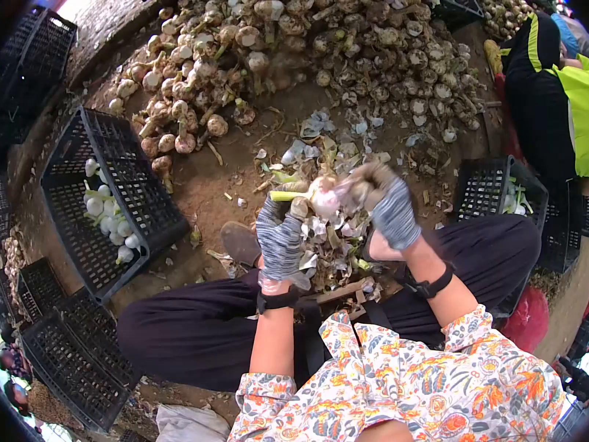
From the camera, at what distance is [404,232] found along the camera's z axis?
27.0 cm

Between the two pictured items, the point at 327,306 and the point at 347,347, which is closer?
the point at 347,347

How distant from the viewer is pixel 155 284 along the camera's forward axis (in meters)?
0.62

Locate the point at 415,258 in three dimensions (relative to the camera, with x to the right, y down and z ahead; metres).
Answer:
(0.172, 0.053, 0.286)

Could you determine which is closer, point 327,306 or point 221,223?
point 221,223

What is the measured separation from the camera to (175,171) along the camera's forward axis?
1.879ft

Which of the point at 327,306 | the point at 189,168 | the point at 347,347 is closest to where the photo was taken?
the point at 347,347

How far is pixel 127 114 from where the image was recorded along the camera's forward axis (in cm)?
55.1

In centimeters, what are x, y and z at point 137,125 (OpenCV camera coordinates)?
(-50.3, -30.6, 54.5)

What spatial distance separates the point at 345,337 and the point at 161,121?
0.66 metres

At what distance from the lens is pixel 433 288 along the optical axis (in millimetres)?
287

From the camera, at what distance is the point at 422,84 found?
43.7cm

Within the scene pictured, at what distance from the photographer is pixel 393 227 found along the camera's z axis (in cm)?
26.9

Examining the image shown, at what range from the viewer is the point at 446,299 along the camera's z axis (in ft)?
0.93

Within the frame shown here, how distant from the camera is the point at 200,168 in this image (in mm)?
577

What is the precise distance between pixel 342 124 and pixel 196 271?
0.60 meters

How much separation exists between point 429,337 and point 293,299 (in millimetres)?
296

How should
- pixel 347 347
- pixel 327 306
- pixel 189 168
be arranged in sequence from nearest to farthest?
pixel 347 347
pixel 189 168
pixel 327 306

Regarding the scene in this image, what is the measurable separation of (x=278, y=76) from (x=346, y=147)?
260 millimetres

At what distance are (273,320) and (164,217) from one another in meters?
0.41

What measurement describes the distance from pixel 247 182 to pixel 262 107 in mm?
211

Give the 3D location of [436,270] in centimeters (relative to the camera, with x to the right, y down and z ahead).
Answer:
(21.2, 7.3, 28.3)
